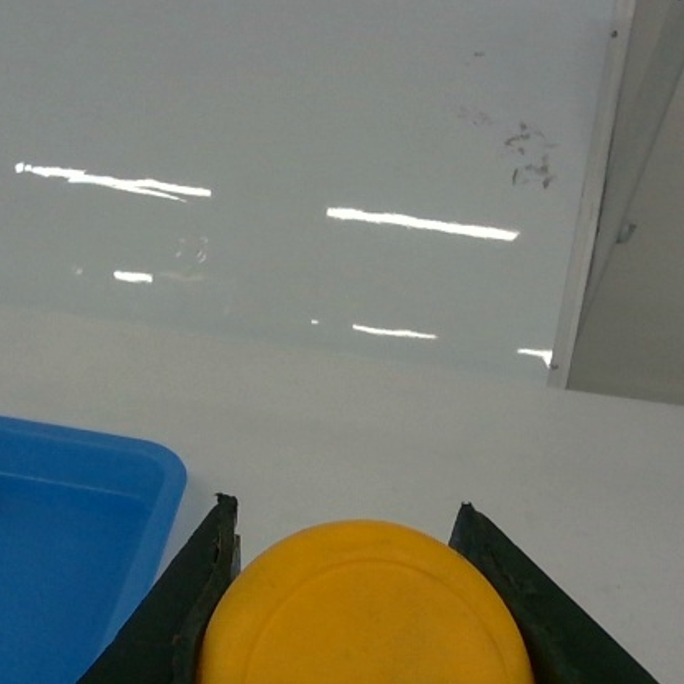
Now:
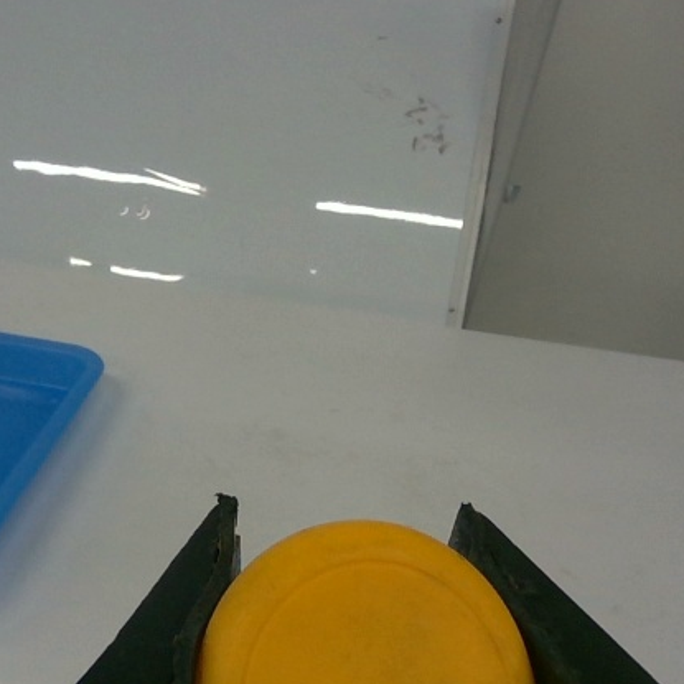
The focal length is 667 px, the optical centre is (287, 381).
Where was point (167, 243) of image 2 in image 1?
[228, 290]
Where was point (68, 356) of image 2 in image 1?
[141, 456]
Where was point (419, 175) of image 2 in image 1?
[520, 212]
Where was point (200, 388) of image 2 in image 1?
[294, 484]
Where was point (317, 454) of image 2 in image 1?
hidden
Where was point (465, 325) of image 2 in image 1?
[569, 385]
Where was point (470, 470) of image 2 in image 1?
[637, 594]
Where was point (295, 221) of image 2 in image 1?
[378, 263]
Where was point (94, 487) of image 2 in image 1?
hidden
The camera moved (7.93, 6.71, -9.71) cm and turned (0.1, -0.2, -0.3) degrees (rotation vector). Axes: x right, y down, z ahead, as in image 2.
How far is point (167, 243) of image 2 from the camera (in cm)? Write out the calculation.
Match in image 1: (228, 290)
Lens distortion: small
With the camera's turn undone = (228, 290) rotated by (-0.1, 0.2, 0.3) degrees = (231, 291)
Parallax in x = 231 − 167 = 64 px
Pixels from centre = 231 − 287 = -56 px
Depth = (focal length × move right − pixels from centre × move ahead) ÷ parallax = (667 × 7.93 − (-56) × (-9.71)) ÷ 64 = (5289.31 − 543.76) ÷ 64 = 4745.55 ÷ 64 = 74.1 cm
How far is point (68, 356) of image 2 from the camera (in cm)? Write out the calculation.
Match in image 1: (141, 456)
Lens distortion: small
With the camera's turn undone = (141, 456) rotated by (-0.1, 0.2, 0.3) degrees = (143, 456)
Parallax in y = 456 − 356 = 100 px
Pixels from centre = 456 − 381 = 75 px
Depth = (focal length × move down − pixels from centre × move ahead) ÷ parallax = (667 × 6.71 − 75 × (-9.71)) ÷ 100 = (4475.57 − (-728.25)) ÷ 100 = 5203.82 ÷ 100 = 52.0 cm
